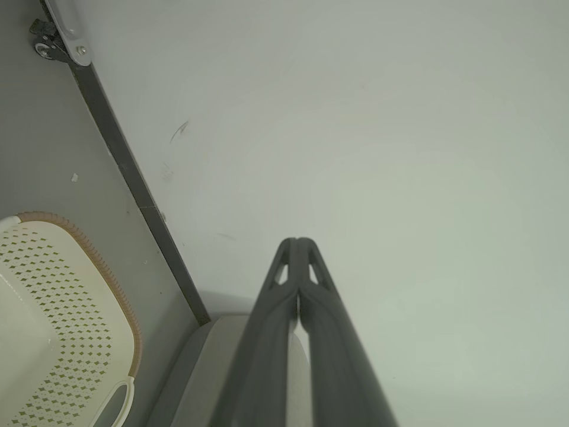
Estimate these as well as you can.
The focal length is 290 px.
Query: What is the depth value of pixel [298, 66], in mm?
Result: The range from the camera to pixel [298, 66] is 391 mm.
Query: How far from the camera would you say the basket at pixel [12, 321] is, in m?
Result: The camera is separated from the basket at pixel [12, 321] by 0.419 m.
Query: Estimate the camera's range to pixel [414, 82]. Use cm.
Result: The camera is separated from pixel [414, 82] by 36.4 cm.
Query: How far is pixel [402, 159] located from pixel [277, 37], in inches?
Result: The distance separating pixel [402, 159] and pixel [277, 37] is roughly 9.6 in.
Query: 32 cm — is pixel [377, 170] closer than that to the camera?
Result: no
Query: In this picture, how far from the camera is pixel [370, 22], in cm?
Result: Pixel [370, 22] is at a depth of 34.3 cm.
